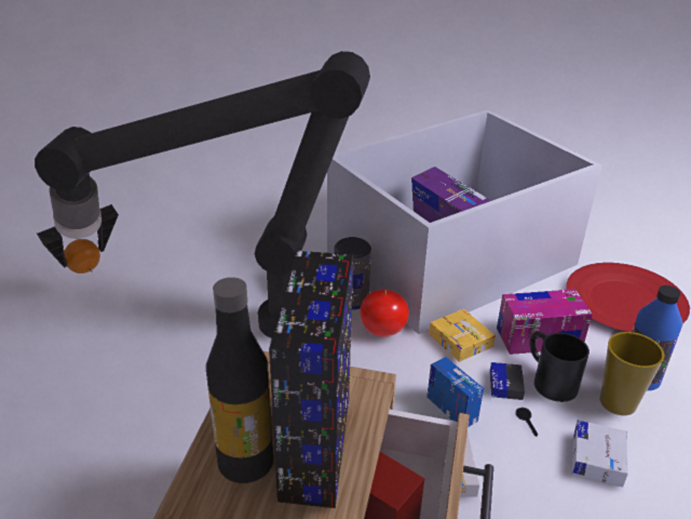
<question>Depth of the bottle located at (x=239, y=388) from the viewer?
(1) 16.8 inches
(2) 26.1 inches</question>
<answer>2</answer>
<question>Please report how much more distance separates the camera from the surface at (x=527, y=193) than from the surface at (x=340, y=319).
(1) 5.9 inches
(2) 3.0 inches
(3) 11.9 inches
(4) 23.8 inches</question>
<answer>4</answer>
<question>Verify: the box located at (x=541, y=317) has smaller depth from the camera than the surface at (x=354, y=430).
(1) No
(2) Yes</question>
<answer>1</answer>
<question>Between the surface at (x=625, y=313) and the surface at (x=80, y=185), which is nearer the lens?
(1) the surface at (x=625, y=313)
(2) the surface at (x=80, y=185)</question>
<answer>2</answer>
